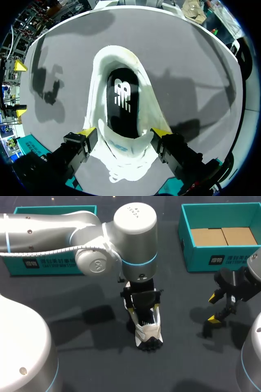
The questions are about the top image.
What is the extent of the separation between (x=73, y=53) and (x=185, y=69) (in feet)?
1.043

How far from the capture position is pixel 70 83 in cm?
19.9

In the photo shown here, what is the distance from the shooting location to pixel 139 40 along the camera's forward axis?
186 mm

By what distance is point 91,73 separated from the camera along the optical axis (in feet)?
0.640

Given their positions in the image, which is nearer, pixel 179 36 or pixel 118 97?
pixel 118 97

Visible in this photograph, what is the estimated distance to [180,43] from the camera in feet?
0.589

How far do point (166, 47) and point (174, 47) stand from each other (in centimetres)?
2.9

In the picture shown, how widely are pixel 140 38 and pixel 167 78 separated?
124mm

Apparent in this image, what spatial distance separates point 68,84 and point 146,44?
23.5 cm

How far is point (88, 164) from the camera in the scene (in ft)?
0.670

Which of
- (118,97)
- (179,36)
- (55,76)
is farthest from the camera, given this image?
(55,76)

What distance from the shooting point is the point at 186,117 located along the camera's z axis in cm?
18.4

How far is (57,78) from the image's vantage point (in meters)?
0.202

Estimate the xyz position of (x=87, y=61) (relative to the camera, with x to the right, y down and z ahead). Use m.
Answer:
(-0.105, -0.096, 0.195)

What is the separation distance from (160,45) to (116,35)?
0.122 meters

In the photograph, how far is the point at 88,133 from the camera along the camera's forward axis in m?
0.080

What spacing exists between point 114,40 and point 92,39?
7.0 centimetres

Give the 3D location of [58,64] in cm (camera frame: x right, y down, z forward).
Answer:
(-22.8, -10.9, 20.1)

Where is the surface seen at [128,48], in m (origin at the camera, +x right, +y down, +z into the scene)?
(0.002, -0.120, 0.188)

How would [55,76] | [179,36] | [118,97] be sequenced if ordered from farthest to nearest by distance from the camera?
[55,76], [179,36], [118,97]

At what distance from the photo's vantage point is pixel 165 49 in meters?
0.183

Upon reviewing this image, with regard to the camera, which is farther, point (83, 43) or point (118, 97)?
point (83, 43)

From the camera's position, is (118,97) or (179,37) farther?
(179,37)
